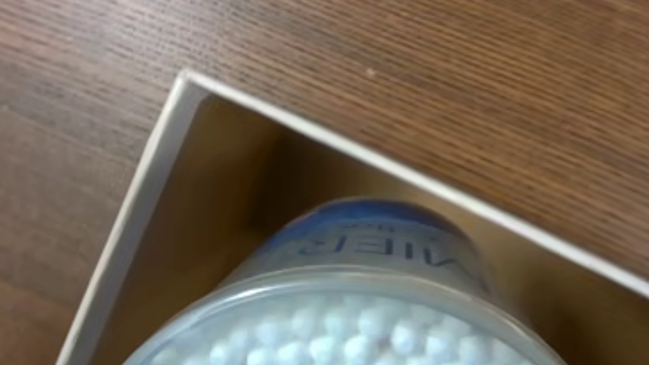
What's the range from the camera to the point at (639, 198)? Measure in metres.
0.200 metres from the camera.
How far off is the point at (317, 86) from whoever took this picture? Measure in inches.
Estimated at 8.4 inches.
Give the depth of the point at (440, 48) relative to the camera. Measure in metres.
Maybe 0.208 metres.
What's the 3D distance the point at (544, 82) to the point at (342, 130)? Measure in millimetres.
Straight line: 75 millimetres.
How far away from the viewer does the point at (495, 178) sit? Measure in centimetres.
Close to 20.7 centimetres.
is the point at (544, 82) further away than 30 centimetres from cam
nope
